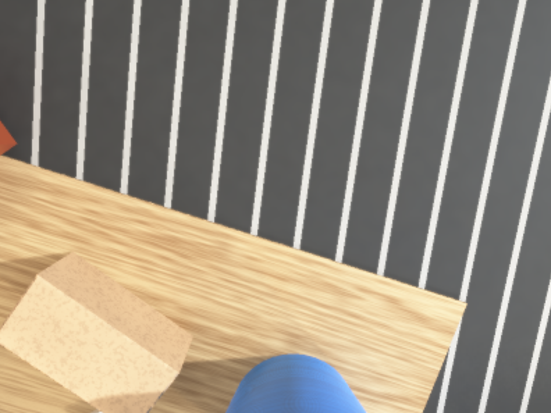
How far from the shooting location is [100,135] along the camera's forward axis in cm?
25.9

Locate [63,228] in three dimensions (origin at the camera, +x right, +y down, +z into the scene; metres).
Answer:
(-0.094, 0.010, 0.263)

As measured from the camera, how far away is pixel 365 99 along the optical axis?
258mm

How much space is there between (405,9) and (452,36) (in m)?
0.023

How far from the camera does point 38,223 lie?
0.860 feet

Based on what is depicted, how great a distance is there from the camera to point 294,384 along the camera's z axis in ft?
0.731

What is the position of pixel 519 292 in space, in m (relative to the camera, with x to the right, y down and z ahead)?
(0.111, 0.039, 0.270)

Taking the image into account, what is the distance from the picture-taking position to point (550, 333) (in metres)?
0.272

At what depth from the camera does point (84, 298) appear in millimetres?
230

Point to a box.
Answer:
(96, 339)

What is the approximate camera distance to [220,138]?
0.852 ft

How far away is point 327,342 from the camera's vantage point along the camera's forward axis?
270 millimetres
